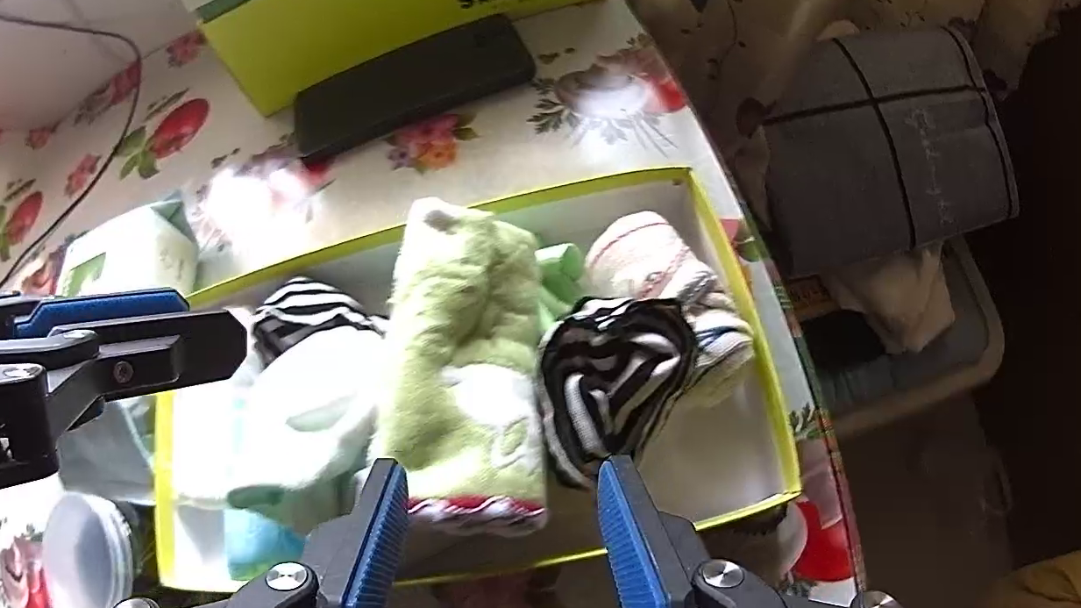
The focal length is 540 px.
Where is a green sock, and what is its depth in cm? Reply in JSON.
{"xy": [458, 411], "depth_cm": 16.4}
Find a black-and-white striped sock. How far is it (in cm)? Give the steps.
Position in the image: (614, 367)
Edge pixels: (538, 392), (680, 392)
Span in pixels = 680 - 538 = 142 px
True span: about 5.0 cm
Depth = focal length * true span / span in pixels = 540 * 5.0 / 142 = 19.0 cm
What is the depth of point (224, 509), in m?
0.228
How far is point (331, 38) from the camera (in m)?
0.317
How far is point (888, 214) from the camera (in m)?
0.426
